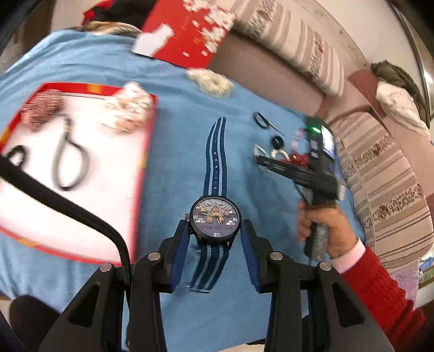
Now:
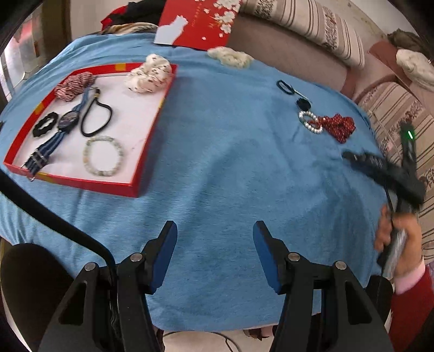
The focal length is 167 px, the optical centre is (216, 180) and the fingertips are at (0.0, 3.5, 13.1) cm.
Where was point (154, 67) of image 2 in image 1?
[134, 101]
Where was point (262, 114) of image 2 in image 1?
[237, 159]
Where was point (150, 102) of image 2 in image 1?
[128, 147]
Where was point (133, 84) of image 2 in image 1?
[109, 121]
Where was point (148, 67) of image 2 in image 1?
[127, 100]
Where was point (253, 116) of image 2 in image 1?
[230, 162]
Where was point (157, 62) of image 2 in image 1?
[138, 96]
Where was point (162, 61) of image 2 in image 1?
[143, 96]
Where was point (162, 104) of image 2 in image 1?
[142, 153]
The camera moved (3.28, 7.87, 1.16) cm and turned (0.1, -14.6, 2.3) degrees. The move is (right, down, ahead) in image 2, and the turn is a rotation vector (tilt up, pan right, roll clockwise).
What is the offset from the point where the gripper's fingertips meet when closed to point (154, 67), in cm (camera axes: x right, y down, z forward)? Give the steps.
Same point in image 1: (134, 101)
Lens distortion: too large to triangulate
Depth ≈ 21.6 cm
Right of the camera ≈ -10.3 cm
Down from the camera ≈ -19.0 cm
Offset = (right, down, depth) − fingertips = (-10.3, -19.0, 21.6) − (0.0, 3.5, 13.1) = (-10.3, -22.5, 8.5) cm
Would the fingertips close on that exact spot? no
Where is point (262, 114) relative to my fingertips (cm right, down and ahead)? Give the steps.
Same point in image 1: (237, 159)
Lens distortion: too large to triangulate
Depth ≈ 27.8 cm
Right of the camera ≈ 8.4 cm
Down from the camera ≈ -12.0 cm
Offset = (right, down, depth) − fingertips = (8.4, -12.0, 27.8) − (0.0, 3.5, 13.1) = (8.4, -15.5, 14.7) cm
Would the fingertips close on that exact spot? no
